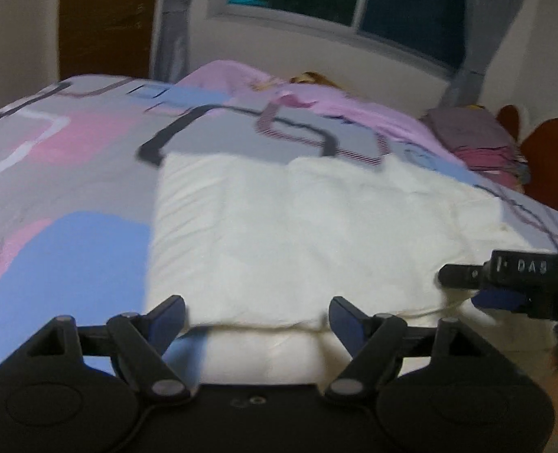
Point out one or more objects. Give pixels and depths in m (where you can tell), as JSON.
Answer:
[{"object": "pink blanket", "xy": [327, 103], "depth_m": 0.715}, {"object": "cream padded jacket", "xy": [306, 238]}, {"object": "patterned bed", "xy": [42, 197], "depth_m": 0.244}]

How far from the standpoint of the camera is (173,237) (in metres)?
0.205

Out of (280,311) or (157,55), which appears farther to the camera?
(157,55)

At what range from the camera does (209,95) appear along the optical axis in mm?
549

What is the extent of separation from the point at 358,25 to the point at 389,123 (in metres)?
1.235

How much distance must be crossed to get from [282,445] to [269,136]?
45.1cm

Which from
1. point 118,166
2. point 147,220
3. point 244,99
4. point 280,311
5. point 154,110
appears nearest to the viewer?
point 280,311

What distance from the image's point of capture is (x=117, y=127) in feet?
1.252

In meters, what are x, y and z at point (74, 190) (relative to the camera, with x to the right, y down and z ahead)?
(-0.214, -0.039, 0.266)

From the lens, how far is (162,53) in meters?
1.481

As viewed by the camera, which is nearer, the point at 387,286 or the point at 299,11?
the point at 387,286

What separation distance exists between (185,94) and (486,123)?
5.227 feet

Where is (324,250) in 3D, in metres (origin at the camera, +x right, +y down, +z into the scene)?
(0.035, 0.018, 0.230)

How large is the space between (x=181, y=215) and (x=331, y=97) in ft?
2.187

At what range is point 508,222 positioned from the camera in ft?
1.499

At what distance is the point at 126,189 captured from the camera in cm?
28.8

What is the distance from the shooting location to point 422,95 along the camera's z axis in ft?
5.473

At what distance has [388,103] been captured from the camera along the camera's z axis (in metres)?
1.720
